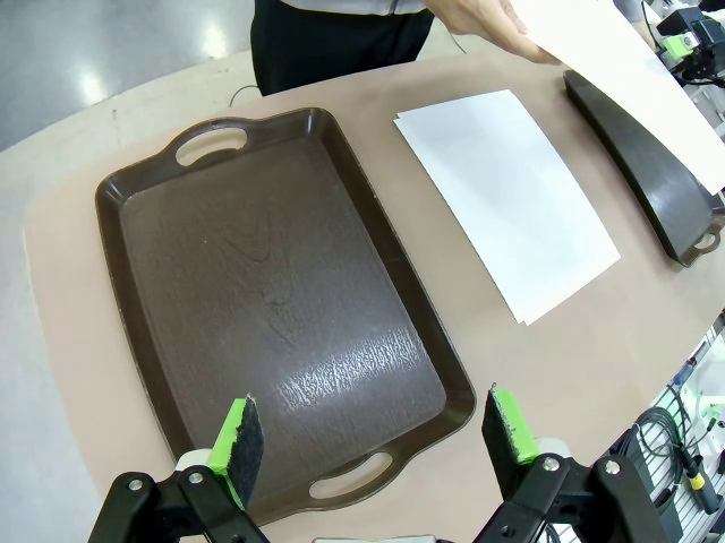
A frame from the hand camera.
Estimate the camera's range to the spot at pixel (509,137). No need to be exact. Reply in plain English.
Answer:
In this image, the depth of the spot at pixel (509,137) is roughly 53 cm.
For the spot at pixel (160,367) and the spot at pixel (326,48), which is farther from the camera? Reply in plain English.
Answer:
Comparing the spot at pixel (160,367) with the spot at pixel (326,48), the object at greater depth is the spot at pixel (326,48).
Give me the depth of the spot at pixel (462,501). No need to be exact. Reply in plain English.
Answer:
The camera's distance to the spot at pixel (462,501) comes out to 37 cm.
